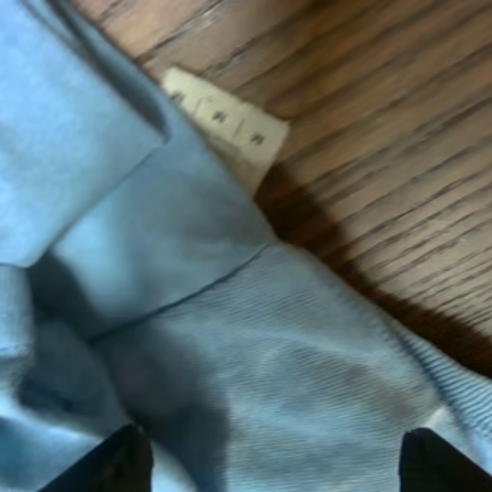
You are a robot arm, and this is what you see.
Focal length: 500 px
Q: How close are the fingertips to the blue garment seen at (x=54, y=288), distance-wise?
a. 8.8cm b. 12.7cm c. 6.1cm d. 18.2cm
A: c.
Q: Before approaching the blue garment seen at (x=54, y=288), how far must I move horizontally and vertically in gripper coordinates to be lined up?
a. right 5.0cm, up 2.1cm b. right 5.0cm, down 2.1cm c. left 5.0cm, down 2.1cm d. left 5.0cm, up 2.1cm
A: d.
